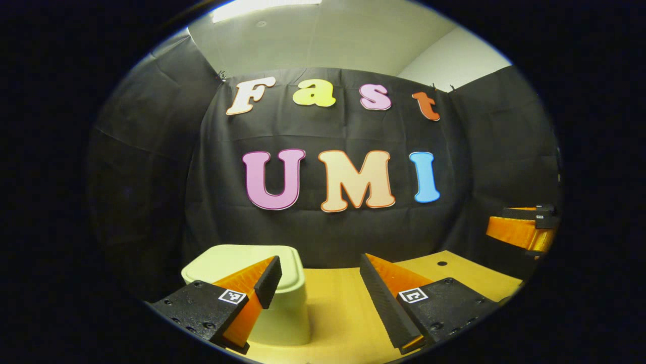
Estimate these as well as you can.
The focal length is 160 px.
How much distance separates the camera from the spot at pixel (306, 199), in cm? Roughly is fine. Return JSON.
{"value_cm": 71}

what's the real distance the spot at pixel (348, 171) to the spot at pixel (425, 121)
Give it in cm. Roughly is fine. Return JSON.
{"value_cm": 61}

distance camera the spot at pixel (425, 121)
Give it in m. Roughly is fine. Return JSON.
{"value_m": 0.74}

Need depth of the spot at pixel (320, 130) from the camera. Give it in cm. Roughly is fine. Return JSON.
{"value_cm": 73}

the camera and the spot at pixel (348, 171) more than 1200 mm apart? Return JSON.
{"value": false}

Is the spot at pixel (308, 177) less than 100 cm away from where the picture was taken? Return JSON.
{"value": true}

